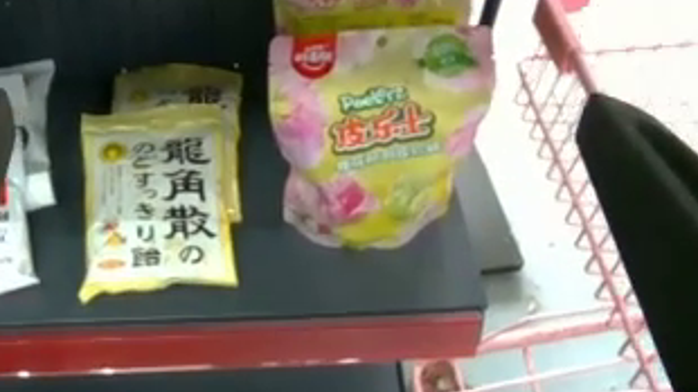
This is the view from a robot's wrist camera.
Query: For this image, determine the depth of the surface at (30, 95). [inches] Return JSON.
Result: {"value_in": 26.9}
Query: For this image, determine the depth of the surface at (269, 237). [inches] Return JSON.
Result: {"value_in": 25.9}
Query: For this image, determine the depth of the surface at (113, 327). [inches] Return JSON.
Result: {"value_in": 23.4}
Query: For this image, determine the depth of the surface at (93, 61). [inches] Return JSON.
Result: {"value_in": 28.9}
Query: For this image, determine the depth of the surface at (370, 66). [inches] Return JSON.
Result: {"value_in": 21.9}
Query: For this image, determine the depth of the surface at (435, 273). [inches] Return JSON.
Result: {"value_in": 25.9}
